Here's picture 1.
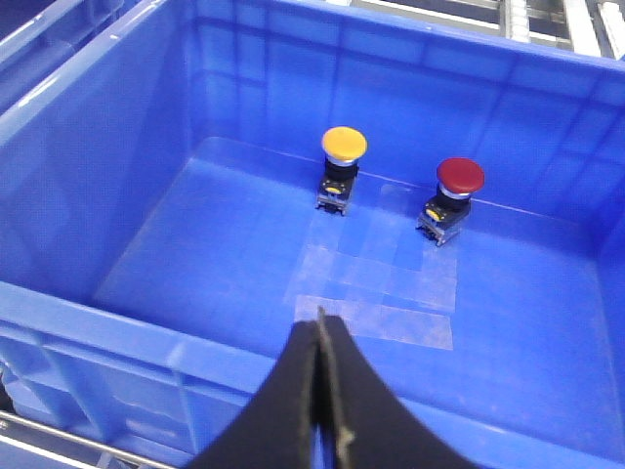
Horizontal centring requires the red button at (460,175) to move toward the left.
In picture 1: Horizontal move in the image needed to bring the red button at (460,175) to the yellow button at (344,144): left.
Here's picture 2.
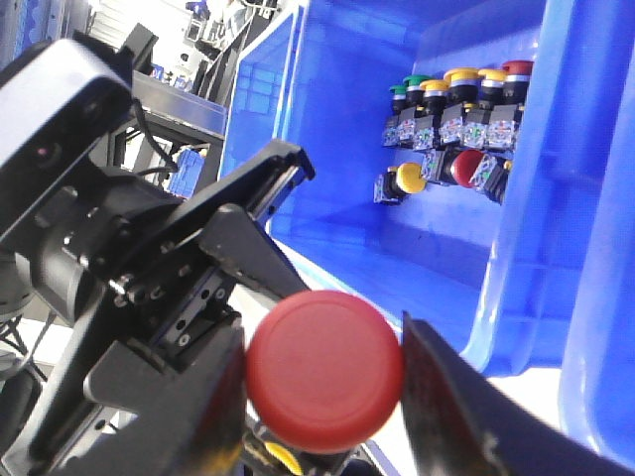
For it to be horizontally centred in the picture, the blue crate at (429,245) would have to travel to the left.
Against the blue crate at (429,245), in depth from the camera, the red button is closer.
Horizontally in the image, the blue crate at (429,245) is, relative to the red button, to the right.
